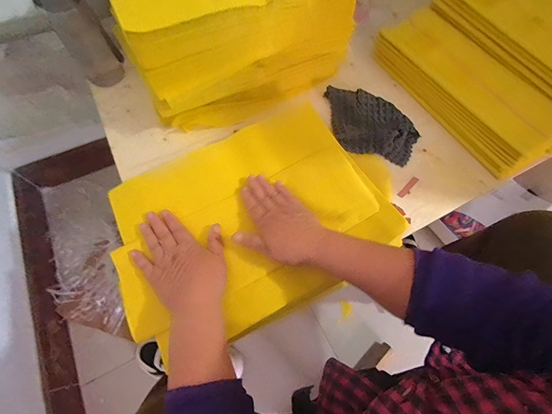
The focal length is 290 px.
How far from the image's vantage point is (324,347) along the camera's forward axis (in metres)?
0.754

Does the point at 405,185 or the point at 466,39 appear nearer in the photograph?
the point at 405,185

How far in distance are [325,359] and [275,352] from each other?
12.8cm

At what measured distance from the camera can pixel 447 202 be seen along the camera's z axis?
0.489 m

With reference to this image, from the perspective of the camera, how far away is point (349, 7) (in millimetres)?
464

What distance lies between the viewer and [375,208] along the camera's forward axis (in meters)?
0.411

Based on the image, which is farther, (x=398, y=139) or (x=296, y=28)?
(x=398, y=139)

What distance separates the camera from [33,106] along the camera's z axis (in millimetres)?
719

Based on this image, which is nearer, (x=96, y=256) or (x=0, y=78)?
(x=0, y=78)

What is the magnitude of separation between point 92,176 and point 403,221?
3.159 feet

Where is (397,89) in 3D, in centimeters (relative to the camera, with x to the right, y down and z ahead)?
(25.7, -24.7, 60.2)

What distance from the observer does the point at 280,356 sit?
737mm

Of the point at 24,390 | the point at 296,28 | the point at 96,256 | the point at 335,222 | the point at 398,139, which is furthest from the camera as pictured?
the point at 96,256

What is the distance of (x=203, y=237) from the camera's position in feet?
1.349

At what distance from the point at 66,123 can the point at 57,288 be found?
1.469 feet

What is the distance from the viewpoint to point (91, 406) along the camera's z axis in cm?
69.6

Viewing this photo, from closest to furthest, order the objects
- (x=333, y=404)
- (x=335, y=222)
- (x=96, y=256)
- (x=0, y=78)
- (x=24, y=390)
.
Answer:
(x=333, y=404) → (x=335, y=222) → (x=24, y=390) → (x=0, y=78) → (x=96, y=256)

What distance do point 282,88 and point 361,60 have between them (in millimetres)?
207

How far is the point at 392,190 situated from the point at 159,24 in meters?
0.422

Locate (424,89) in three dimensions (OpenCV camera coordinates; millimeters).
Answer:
(289, -230, 556)

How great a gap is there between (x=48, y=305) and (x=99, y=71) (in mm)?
585

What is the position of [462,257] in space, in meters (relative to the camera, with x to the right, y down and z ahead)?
(0.194, 0.053, 0.298)

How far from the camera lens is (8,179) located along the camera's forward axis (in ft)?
2.631
